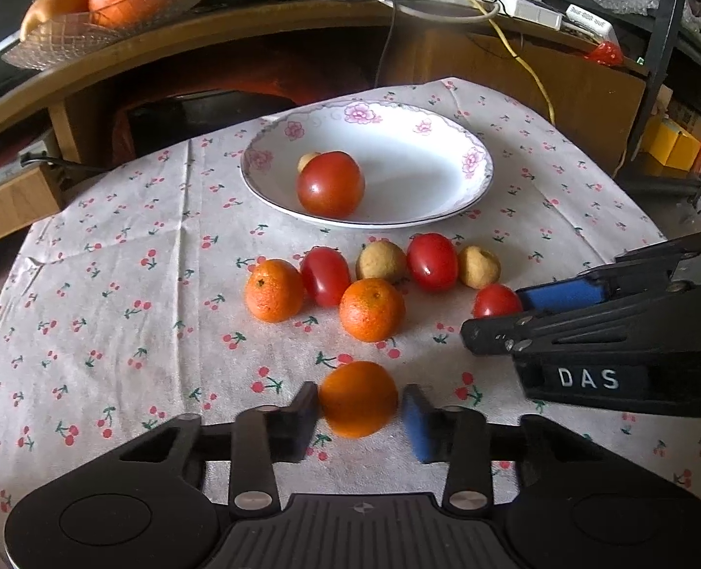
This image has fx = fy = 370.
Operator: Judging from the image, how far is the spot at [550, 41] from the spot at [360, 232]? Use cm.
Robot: About 41.7 centimeters.
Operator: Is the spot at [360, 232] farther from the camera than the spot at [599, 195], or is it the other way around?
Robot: The spot at [599, 195].
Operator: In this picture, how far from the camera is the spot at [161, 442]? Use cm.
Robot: About 7.6 centimeters.
